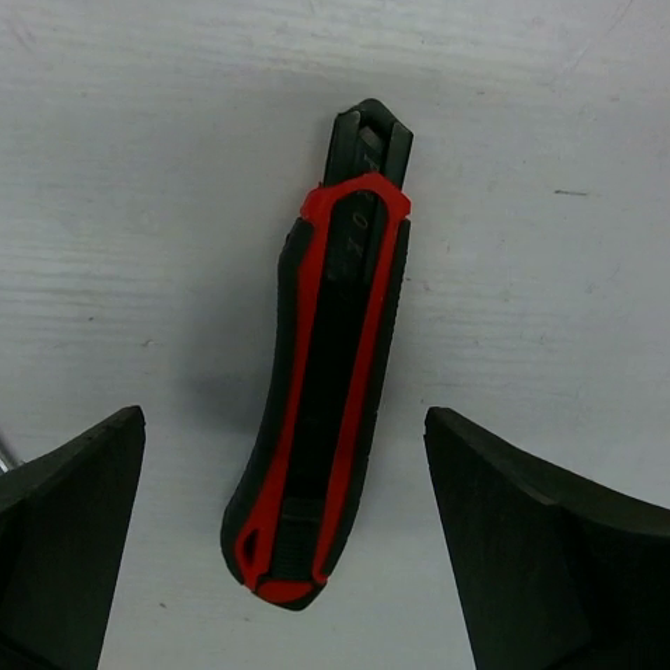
(1) how wide the red-and-black cutter at (331, 404) is? Reply in plain English.
Solution: About 1.2 inches across.
(2) What's the camera depth reading for the red-and-black cutter at (331, 404)? Reply in plain English.
Solution: Estimated at 6.1 inches.
